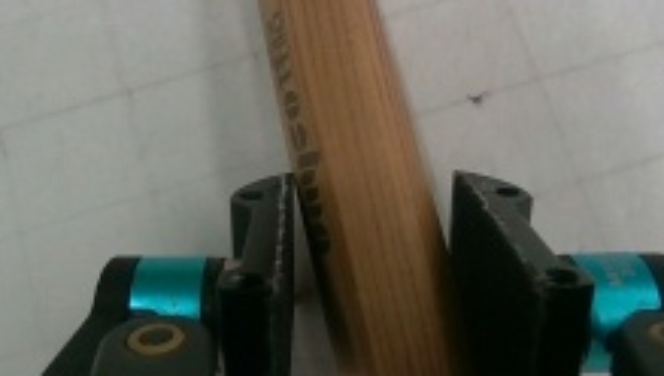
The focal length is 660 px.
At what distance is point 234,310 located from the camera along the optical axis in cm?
6.8

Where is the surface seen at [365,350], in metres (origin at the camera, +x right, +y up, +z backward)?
(0.004, -0.022, -0.091)

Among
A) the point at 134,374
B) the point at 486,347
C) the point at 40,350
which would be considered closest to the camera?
the point at 134,374

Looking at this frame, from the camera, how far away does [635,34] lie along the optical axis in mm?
120

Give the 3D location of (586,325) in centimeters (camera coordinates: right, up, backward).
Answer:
(2.6, -1.4, -6.9)

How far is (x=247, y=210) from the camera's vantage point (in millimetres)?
86

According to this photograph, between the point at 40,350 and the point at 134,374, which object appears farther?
the point at 40,350

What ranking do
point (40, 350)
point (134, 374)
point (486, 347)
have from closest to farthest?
point (134, 374)
point (486, 347)
point (40, 350)

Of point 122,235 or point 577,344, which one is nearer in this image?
point 577,344

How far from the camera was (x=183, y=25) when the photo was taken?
0.386 ft

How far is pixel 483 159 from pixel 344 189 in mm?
30

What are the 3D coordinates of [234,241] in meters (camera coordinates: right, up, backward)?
(-0.013, -0.007, -0.088)

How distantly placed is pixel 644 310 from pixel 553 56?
0.201 feet

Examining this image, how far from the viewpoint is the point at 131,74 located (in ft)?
0.380

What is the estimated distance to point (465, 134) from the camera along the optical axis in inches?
4.52

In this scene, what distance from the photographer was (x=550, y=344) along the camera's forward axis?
0.069 meters

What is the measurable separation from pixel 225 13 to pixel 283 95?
22 millimetres

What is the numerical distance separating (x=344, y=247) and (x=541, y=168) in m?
0.042

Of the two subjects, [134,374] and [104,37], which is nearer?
[134,374]

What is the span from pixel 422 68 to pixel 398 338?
2.03 inches

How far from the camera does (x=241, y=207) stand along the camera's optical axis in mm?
87

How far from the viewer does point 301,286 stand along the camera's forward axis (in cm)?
9.7

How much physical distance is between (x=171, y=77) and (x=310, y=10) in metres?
0.029
